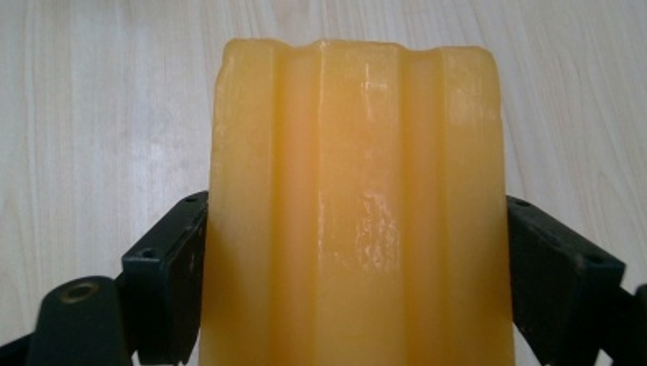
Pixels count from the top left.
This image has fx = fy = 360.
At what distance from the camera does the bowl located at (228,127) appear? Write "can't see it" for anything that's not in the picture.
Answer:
can't see it
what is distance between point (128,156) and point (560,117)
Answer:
distance from point (128,156) to point (560,117) is roughly 27.1cm
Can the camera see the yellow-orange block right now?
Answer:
yes
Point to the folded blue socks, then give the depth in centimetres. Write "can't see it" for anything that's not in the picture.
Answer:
can't see it
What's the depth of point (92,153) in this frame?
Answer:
Looking through the camera, point (92,153) is about 21.0cm away.
